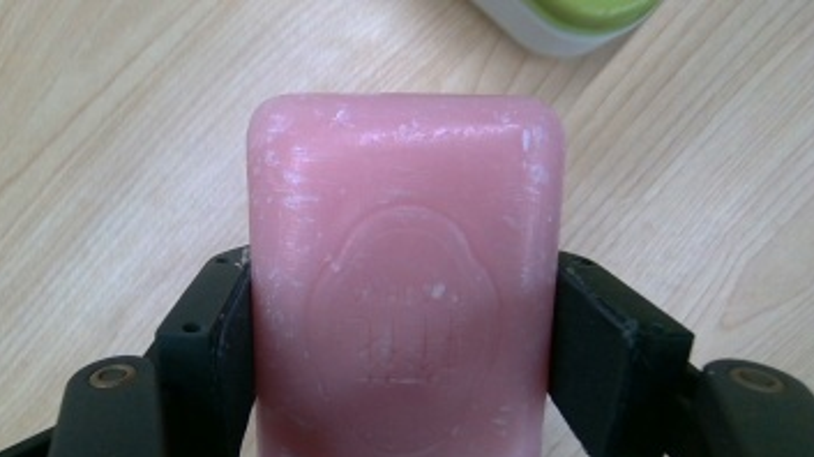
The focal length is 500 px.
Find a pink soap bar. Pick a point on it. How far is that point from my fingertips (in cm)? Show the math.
Where the fingertips would meet: at (388, 310), depth ≈ 11.4 cm
Pink soap bar: at (404, 181), depth ≈ 7.0 cm
Forward = object depth - fingertip depth = 7.0 - 11.4 = -4.4 cm
Right of the fingertips ≈ -0.1 cm
Down from the fingertips ≈ -2.1 cm
Straight-line distance = √(forward² + right² + down²) = √((-4.4)² + (-0.1)² + (-2.1)²) = 4.9 cm
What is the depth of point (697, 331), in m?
0.176
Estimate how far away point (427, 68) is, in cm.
16.5
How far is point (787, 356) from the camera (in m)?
0.178
